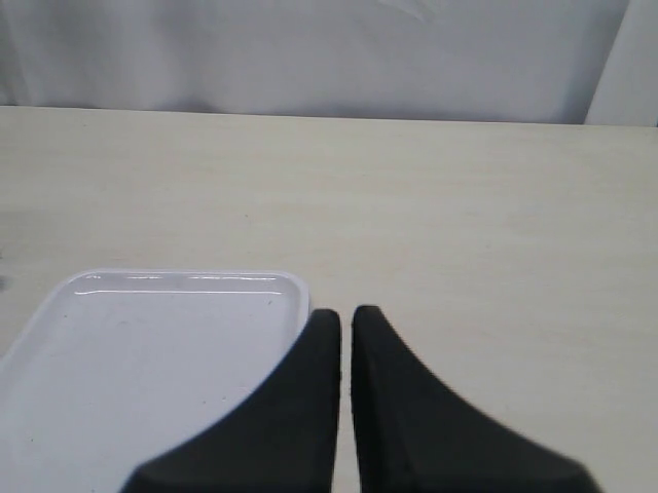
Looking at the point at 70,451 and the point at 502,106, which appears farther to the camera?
the point at 502,106

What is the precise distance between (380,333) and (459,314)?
12.22 inches

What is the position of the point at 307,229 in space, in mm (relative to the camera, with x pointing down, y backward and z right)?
(2, -483, -19)

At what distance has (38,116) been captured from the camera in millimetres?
701

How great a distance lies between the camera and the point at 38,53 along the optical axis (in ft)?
2.284

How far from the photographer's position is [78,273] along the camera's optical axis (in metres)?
0.412

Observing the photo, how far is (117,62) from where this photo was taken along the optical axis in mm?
699

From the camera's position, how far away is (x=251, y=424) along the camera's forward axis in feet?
0.221

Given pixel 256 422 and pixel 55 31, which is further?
pixel 55 31

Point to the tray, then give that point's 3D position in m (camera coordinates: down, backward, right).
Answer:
(184,276), at (0.040, -0.413, -0.116)

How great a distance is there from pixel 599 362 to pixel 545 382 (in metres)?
0.048

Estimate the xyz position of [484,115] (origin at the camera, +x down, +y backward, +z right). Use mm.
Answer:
(-159, -724, 223)

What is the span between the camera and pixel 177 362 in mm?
355

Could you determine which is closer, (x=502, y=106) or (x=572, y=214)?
(x=572, y=214)

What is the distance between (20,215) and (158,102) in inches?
11.52

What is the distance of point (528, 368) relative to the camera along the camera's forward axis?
1.156 feet

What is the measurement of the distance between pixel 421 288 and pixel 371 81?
0.382 metres

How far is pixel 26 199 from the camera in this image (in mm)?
523
